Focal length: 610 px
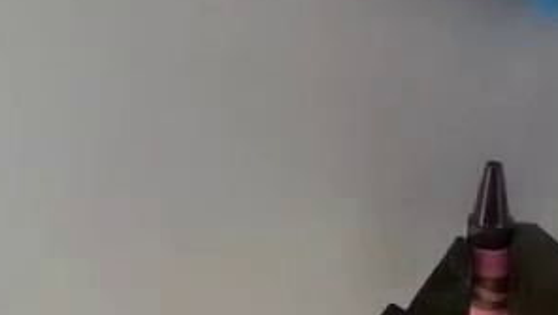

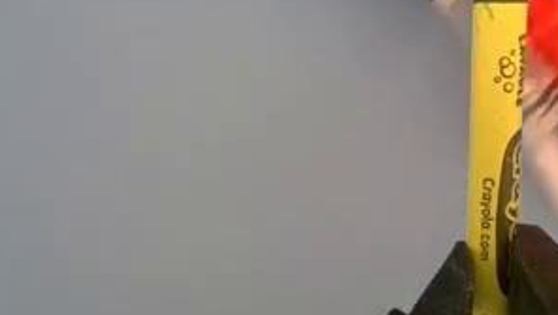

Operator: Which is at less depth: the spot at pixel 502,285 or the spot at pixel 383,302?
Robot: spot at pixel 502,285
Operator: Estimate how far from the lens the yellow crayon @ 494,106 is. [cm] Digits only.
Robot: 8.7
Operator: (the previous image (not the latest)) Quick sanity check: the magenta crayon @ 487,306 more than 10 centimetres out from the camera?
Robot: nope
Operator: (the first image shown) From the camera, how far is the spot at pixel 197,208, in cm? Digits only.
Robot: 12.5
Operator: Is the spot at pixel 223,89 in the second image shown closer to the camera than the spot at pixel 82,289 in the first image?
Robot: nope
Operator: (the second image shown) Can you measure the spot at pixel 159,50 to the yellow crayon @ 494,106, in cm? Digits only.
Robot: 14.8
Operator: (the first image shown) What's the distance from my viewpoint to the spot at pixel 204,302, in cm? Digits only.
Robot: 13.1
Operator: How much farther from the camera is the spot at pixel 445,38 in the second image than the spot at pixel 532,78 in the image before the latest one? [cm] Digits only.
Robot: 11.7
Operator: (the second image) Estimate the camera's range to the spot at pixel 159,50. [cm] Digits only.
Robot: 21.5
